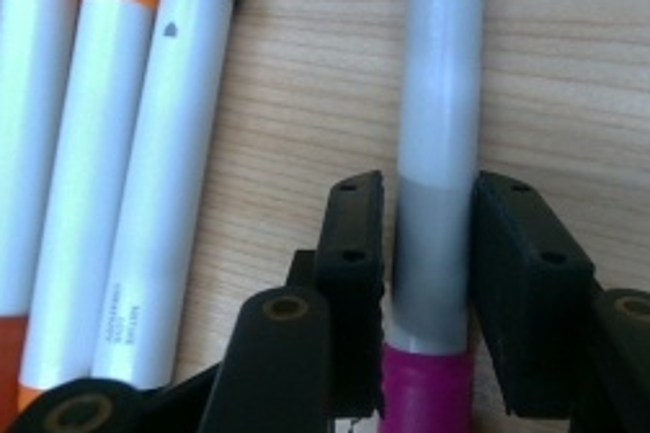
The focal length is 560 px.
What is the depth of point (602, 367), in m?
0.065
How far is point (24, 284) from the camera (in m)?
0.116
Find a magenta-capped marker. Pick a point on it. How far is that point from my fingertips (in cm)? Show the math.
Where the fingertips would meet: at (417, 228), depth ≈ 11.2 cm
Magenta-capped marker: at (442, 81), depth ≈ 8.9 cm
Ahead = object depth - fingertip depth = 8.9 - 11.2 = -2.3 cm
Right of the fingertips ≈ 0.2 cm
Down from the fingertips ≈ -2.5 cm
Distance = √(ahead² + right² + down²) = √((-2.3)² + 0.2² + (-2.5)²) = 3.4 cm
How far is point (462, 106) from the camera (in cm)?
8.9
